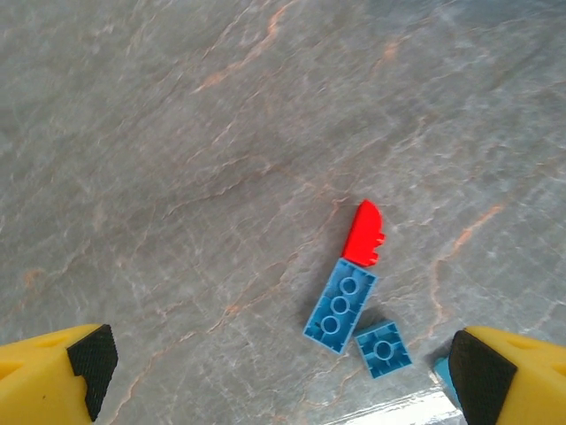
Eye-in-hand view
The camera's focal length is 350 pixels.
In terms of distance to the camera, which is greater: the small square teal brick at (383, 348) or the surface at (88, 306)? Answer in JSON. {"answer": "surface at (88, 306)"}
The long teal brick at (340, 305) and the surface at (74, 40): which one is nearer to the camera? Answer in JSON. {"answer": "long teal brick at (340, 305)"}
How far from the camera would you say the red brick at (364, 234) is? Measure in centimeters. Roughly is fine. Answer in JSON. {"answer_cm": 26}
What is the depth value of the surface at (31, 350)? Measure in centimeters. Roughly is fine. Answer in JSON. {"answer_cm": 7}
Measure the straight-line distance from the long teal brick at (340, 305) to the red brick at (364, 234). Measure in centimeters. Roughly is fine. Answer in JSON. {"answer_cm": 6}
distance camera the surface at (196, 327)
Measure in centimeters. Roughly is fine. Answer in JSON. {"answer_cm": 28}
